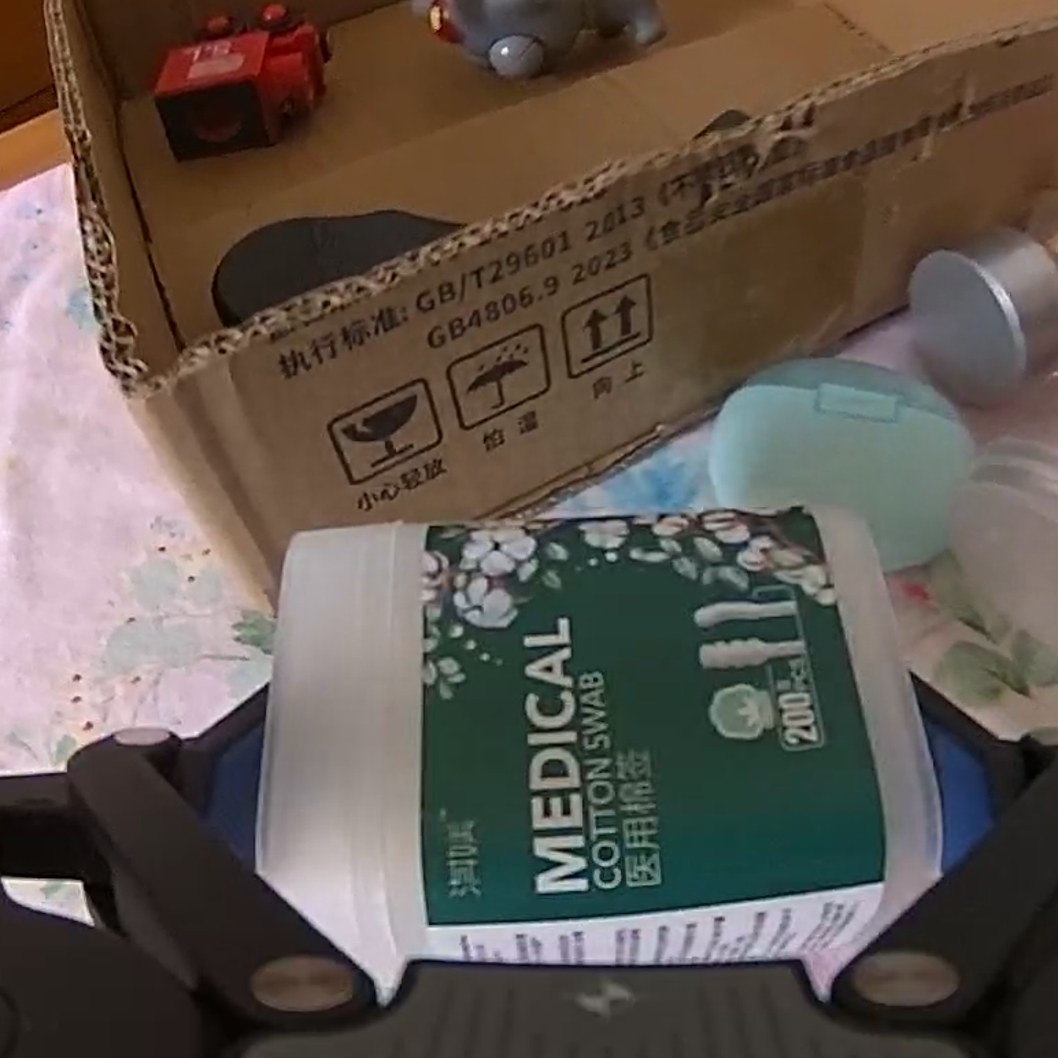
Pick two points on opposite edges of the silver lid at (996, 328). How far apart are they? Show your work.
Real size: about 3.4 cm
Endpoints: (966, 245), (1019, 388)
Size in pixels = sqrt((1019 - 966)^2 + (388 - 245)^2) = 153 px
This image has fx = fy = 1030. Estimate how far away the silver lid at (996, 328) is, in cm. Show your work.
Depth = focal length * real size / size in pixels = 1030 * 3.4 / 153 = 22.9 cm
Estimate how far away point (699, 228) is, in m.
0.195
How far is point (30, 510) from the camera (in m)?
0.235
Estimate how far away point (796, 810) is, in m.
0.109
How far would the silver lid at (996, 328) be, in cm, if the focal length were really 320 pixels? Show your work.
Depth = focal length * real size / size in pixels = 320 * 3.4 / 153 = 7.1 cm
